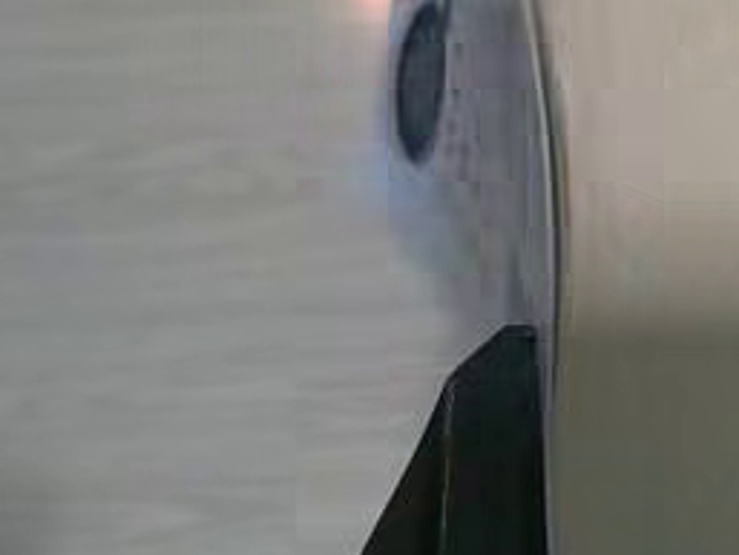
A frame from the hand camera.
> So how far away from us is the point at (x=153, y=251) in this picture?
About 82.0 cm
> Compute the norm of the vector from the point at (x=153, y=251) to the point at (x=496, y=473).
About 76.3 cm
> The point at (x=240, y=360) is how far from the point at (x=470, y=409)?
About 71.2 cm
